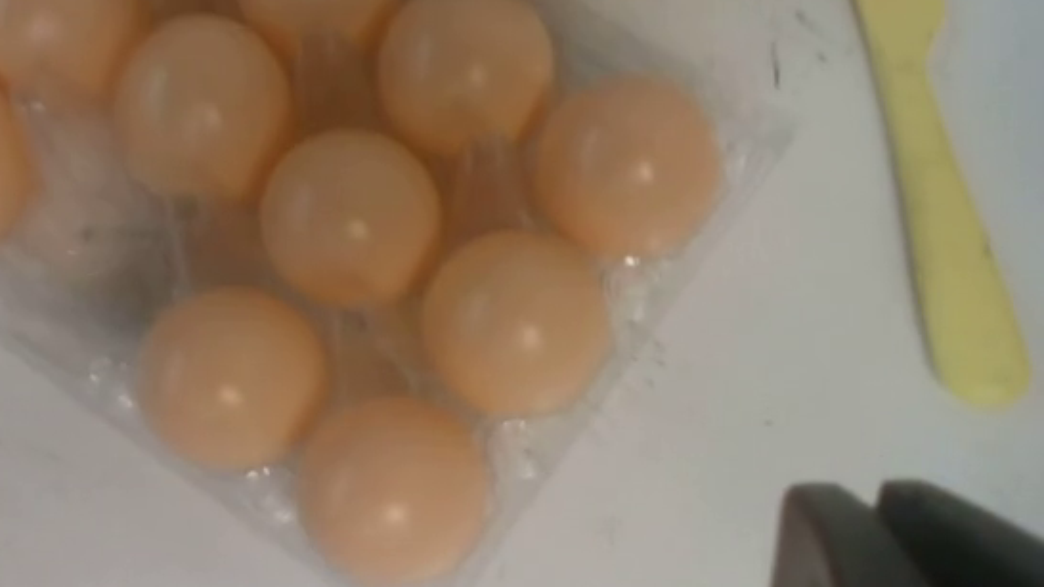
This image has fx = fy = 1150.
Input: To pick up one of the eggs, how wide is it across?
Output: 4.2 cm
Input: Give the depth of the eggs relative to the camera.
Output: 26.6 cm
